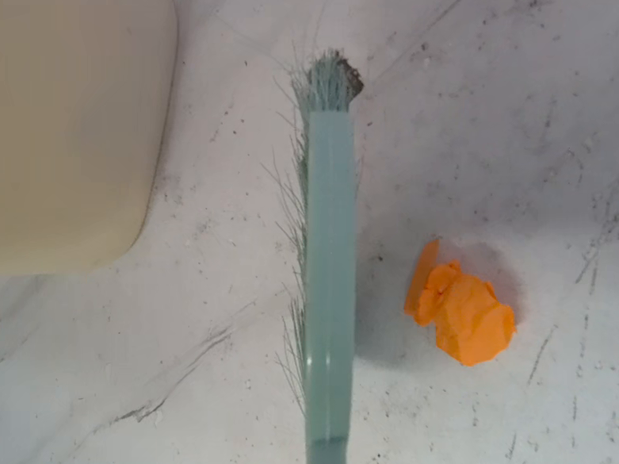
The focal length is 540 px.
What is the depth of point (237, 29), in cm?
28.5
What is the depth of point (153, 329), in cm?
31.9
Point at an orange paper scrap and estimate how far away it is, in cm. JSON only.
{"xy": [453, 302], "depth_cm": 19.7}
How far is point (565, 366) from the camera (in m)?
0.187
